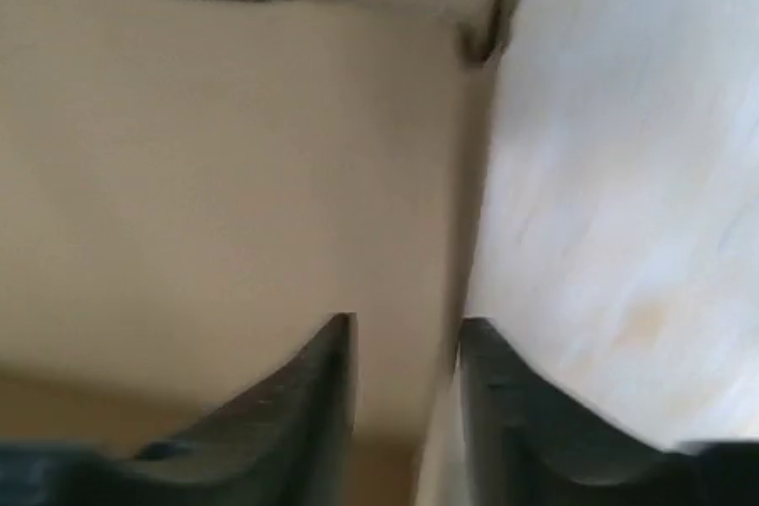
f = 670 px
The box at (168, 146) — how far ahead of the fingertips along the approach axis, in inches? approx. 2.9 inches
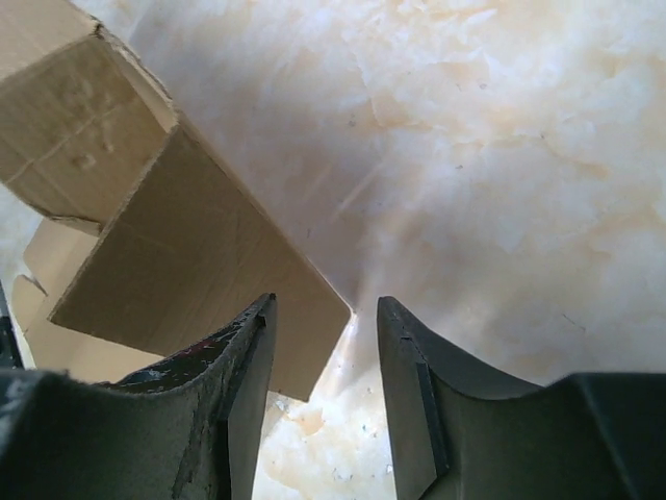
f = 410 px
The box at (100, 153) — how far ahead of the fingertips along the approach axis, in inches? approx. 1.8 inches
